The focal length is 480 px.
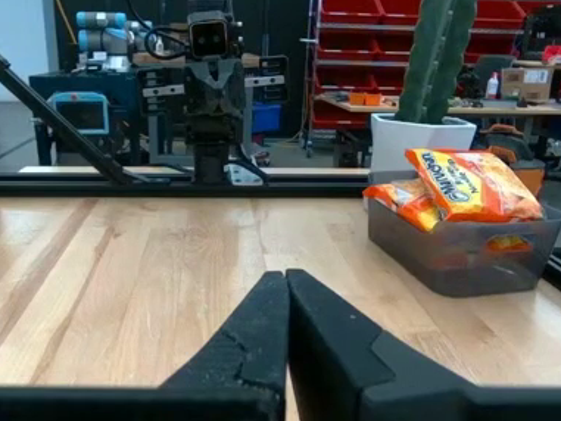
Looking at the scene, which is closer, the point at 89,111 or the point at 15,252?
the point at 15,252

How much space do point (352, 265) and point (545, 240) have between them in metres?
0.192

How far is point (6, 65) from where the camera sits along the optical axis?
2.100 ft

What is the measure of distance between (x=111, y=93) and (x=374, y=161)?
7.683ft

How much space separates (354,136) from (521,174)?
1048mm

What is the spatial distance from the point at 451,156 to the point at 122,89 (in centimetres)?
244.2

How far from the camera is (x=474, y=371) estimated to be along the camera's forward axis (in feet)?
1.268

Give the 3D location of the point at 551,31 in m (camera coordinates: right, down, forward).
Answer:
(2.281, -1.517, 4.241)

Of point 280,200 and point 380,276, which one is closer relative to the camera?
point 380,276

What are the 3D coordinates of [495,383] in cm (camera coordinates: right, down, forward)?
(16.0, 13.0, 37.4)

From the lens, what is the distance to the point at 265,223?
667 mm

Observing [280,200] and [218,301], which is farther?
[280,200]

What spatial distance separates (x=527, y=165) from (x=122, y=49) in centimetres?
249.1

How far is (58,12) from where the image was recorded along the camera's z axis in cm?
445.7

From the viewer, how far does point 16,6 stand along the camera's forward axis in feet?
14.367

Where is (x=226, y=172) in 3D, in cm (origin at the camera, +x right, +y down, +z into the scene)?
(-9.0, -6.1, 77.1)

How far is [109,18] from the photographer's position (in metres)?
2.594

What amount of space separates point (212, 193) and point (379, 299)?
0.355 meters

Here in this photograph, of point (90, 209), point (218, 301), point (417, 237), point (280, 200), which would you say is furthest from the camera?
point (280, 200)

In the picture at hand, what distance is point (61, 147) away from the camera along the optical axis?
2729 millimetres

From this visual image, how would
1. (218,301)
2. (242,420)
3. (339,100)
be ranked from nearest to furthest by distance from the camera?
(242,420) → (218,301) → (339,100)

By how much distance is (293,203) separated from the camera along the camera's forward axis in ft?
2.456

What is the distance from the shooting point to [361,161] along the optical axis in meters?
3.114
